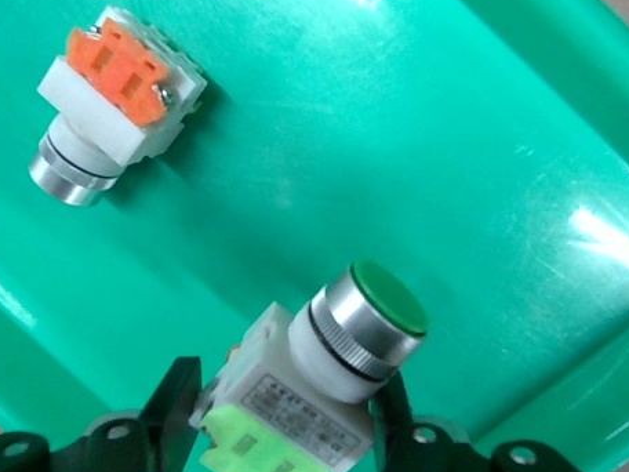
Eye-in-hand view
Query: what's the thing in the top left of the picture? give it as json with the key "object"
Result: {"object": "push button switch"}
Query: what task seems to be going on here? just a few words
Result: picking up push button switches
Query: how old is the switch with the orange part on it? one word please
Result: unknown
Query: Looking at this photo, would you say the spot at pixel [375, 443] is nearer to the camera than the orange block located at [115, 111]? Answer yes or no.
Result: yes
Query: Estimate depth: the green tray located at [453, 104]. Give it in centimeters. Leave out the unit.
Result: 16.8
